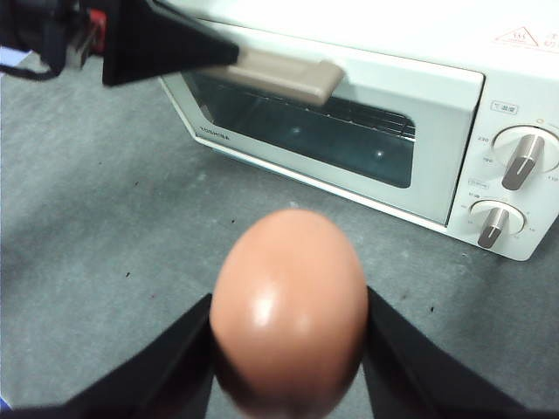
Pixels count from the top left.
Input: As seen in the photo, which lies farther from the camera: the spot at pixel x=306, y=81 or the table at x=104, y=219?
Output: The table at x=104, y=219.
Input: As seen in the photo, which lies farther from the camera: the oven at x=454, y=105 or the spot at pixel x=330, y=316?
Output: The oven at x=454, y=105.
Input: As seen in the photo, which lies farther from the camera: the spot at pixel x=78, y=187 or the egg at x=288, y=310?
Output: The spot at pixel x=78, y=187.
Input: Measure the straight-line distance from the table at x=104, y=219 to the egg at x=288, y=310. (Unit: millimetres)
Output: 432 millimetres.
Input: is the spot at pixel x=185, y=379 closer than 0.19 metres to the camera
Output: Yes.
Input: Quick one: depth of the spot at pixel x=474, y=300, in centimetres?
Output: 33.4 centimetres.
